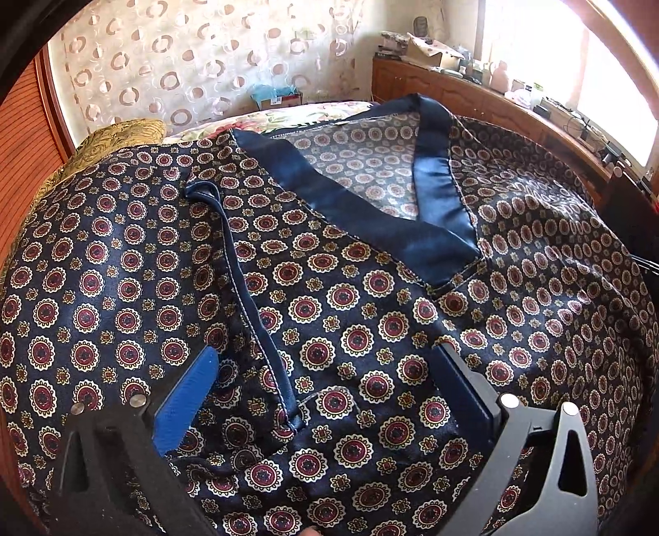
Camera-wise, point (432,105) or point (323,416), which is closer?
point (323,416)
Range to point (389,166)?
approx. 20 centimetres
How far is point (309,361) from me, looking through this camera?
approx. 11 centimetres
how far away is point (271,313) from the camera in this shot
approx. 12 centimetres
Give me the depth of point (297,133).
approx. 22 centimetres
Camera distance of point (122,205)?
approx. 12 centimetres
